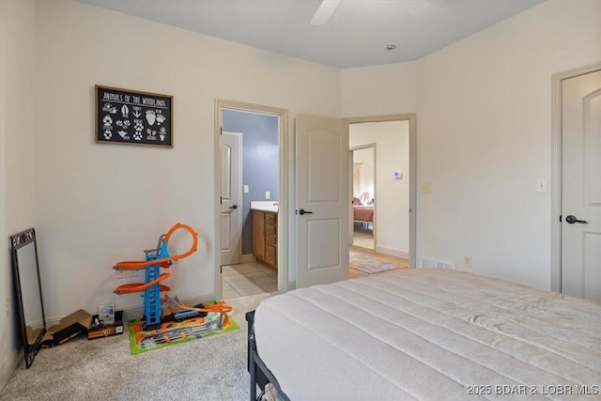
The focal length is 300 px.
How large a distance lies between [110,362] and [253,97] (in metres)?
2.63

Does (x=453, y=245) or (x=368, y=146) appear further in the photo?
(x=368, y=146)

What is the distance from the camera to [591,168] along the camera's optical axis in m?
2.28

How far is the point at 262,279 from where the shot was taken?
156 inches

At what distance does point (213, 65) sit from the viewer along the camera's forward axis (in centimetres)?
306

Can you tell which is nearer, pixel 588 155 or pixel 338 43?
pixel 588 155

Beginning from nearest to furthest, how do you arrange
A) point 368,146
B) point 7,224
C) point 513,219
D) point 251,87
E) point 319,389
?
point 319,389 → point 7,224 → point 513,219 → point 251,87 → point 368,146

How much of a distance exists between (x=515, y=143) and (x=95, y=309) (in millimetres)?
3939

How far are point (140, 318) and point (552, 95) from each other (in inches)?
157

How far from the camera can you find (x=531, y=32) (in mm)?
2592

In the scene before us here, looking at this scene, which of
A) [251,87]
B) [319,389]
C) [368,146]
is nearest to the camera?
[319,389]

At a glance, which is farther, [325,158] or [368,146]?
[368,146]

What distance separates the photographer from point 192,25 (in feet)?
9.32

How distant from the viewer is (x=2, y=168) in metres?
1.78

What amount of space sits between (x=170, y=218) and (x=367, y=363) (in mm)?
2459

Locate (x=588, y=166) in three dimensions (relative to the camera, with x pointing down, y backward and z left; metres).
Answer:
(-0.26, -2.30, -2.18)

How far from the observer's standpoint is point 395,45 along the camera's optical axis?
3.24 m

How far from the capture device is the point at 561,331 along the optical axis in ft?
3.34

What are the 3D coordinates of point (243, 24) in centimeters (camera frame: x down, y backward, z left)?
(-163, -282, 53)

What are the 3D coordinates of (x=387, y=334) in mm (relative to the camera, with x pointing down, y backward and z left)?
(440, -994, -285)

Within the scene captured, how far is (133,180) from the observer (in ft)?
8.80

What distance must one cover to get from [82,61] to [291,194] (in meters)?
2.24

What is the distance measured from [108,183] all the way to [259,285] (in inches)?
77.8
